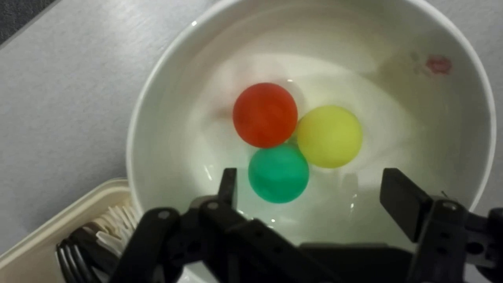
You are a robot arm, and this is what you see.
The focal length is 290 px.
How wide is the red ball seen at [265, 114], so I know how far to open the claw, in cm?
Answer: approx. 4.2 cm
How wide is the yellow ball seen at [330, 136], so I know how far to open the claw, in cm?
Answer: approx. 4.2 cm
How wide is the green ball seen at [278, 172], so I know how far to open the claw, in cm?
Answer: approx. 4.1 cm
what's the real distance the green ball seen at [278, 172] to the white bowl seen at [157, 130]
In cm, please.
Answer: approx. 8.1 cm
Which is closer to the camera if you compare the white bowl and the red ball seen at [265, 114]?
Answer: the white bowl
